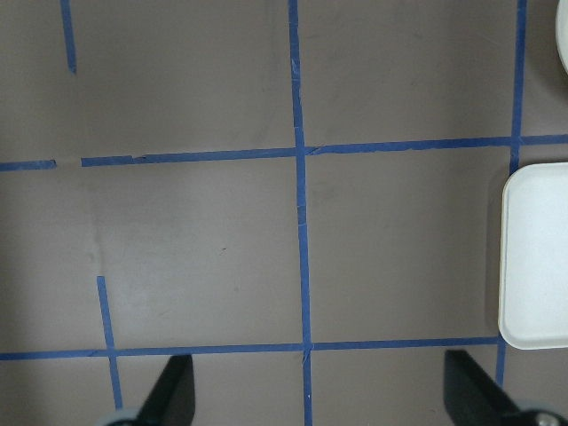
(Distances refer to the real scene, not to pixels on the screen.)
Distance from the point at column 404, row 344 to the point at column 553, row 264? 19.8 cm
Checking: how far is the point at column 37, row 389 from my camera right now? 53.1 cm
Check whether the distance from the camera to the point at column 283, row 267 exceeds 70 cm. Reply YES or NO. NO
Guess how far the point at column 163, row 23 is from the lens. 43.7 cm
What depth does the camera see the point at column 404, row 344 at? 50.4 cm
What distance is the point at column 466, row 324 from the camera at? 49.6 cm
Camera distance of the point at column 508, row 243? 47.3 cm
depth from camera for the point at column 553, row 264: 47.6 cm
